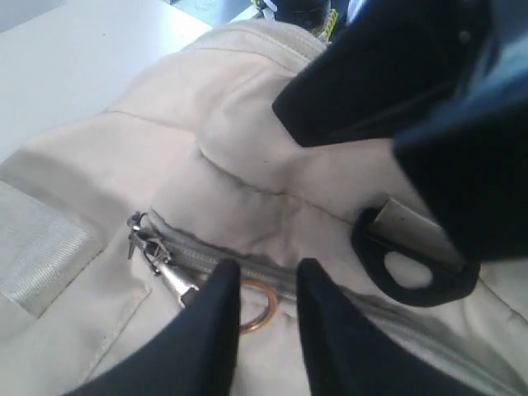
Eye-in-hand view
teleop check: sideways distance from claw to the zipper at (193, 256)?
3.0 centimetres to the left
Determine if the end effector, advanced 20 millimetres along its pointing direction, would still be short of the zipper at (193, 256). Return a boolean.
True
